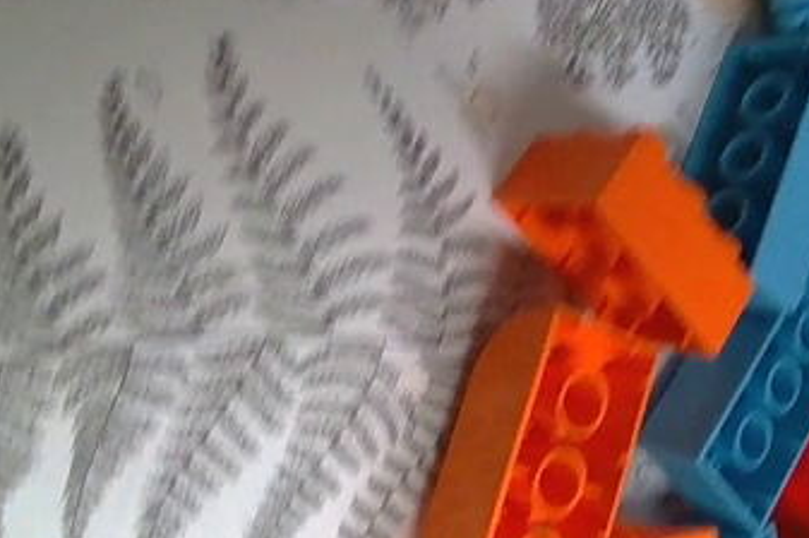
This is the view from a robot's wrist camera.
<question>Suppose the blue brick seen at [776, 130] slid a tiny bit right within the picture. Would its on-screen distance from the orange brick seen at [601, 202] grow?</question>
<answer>yes</answer>
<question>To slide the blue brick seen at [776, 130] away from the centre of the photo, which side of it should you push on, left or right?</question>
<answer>left</answer>
